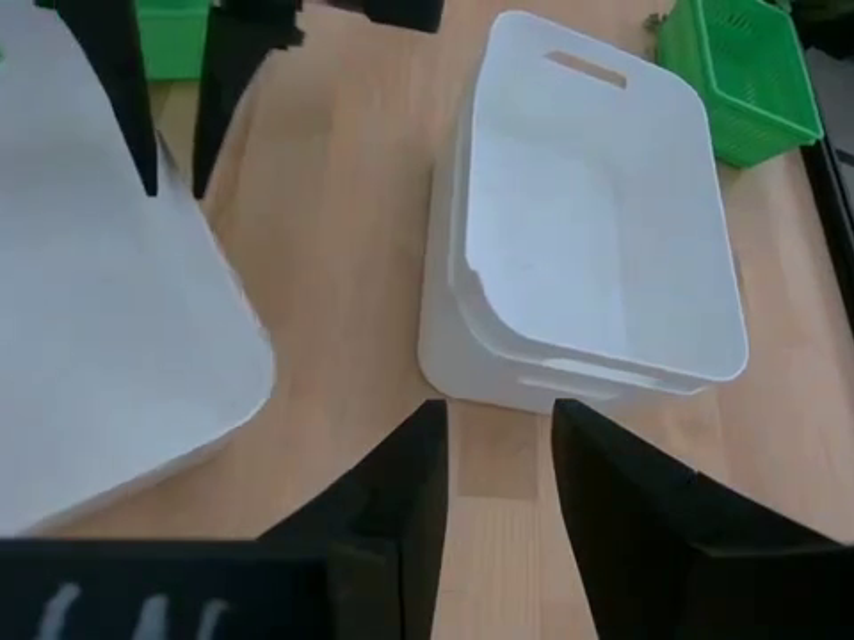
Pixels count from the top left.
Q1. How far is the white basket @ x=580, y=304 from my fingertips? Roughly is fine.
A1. approximately 26 centimeters

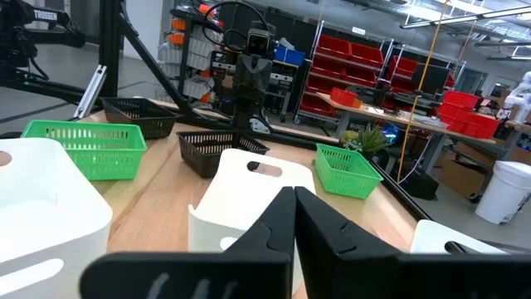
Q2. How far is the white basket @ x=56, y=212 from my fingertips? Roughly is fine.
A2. approximately 34 centimeters

